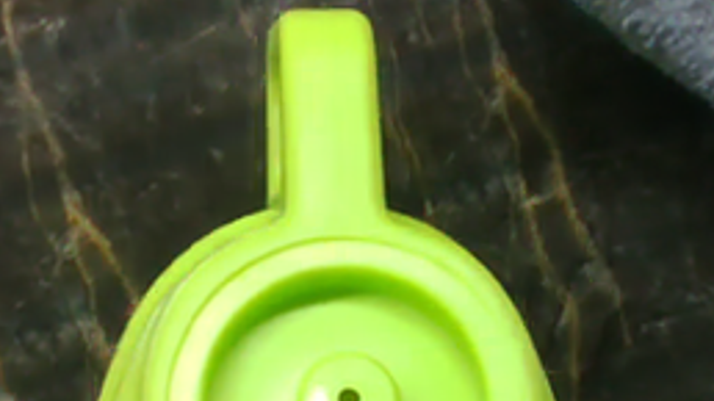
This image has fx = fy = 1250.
The depth of pixel column 231, row 34 is 40.7 cm.
Pixel column 549, row 87 is at a depth of 41.9 cm.
From the viewpoint of this photo, pixel column 610, row 167 is 42.1 cm away.
The depth of pixel column 707, row 241 is 42.3 cm.
The image puts pixel column 524, row 250 at a depth of 41.5 cm.
The camera's distance to pixel column 114, row 319 comes out to 39.7 cm.
The real-world distance between pixel column 610, row 167 and pixel column 707, row 241 is approximately 4.2 cm.
Measured from the camera, pixel column 31, row 67 is 39.9 cm away.
